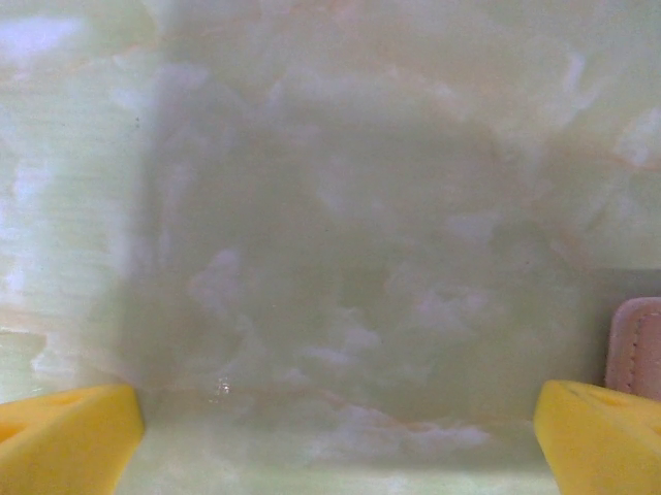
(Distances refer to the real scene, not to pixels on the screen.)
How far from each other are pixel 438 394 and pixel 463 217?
4.1 cm

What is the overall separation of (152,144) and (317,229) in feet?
0.12

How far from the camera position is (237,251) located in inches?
3.40

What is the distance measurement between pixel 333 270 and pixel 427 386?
0.112ft

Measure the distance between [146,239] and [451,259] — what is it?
0.07m

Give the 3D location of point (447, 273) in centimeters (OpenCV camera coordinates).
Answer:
(2.5, 0.6, 8.7)

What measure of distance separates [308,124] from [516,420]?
0.266 feet

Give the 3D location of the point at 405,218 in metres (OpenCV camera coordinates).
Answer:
(0.016, -0.006, 0.085)

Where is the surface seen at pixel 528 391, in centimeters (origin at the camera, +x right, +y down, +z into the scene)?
(4.5, 3.3, 9.2)

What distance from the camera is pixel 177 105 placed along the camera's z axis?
81mm

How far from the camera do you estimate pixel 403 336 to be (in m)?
0.09

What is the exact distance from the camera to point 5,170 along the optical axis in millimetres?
84

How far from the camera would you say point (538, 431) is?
0.301 feet

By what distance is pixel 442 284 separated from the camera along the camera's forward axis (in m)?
0.09

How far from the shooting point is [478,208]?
0.09 meters

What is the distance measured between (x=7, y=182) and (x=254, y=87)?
2.19 inches

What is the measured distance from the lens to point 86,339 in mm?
90

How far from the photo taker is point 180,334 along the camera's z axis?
90 mm
